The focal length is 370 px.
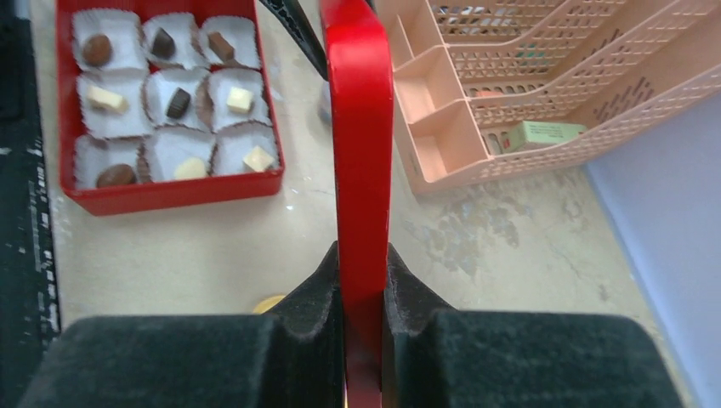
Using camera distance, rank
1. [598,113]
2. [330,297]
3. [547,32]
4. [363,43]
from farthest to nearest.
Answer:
[598,113] → [547,32] → [330,297] → [363,43]

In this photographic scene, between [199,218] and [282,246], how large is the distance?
9.5 cm

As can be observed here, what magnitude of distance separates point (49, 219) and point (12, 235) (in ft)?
0.098

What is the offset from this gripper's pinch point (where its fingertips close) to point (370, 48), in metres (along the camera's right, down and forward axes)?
(0.002, -0.044, -0.084)

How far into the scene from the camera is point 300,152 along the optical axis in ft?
1.507

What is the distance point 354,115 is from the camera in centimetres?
6.8

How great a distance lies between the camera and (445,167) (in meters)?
0.507

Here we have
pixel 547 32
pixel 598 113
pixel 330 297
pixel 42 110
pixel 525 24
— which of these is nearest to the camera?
pixel 330 297

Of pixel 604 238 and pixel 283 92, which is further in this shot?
pixel 604 238

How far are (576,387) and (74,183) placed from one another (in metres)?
0.441

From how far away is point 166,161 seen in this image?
403 millimetres

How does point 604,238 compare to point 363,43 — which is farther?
point 604,238

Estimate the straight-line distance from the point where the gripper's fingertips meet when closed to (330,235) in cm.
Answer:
29.0

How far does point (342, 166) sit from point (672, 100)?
1.625 feet

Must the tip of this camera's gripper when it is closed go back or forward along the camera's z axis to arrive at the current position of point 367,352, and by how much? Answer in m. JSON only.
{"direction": "back", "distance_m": 0.046}

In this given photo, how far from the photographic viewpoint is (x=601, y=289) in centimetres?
52.6

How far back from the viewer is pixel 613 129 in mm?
454

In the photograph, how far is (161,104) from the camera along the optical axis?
1.383ft

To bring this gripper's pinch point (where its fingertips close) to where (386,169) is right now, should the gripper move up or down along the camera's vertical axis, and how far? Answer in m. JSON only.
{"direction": "up", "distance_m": 0.023}

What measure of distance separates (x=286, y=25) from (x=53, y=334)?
356 mm

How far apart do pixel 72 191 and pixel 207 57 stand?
8.89 inches

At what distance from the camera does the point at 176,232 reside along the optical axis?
1.276 feet

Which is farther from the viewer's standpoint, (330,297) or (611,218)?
(611,218)

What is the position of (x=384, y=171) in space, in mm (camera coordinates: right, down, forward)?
(3, -8, 75)

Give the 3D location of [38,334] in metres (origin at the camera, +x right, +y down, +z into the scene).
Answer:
(-0.293, 0.111, 0.326)

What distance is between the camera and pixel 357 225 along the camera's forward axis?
0.270 feet

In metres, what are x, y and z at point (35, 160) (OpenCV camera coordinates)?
(-0.337, -0.051, 0.370)
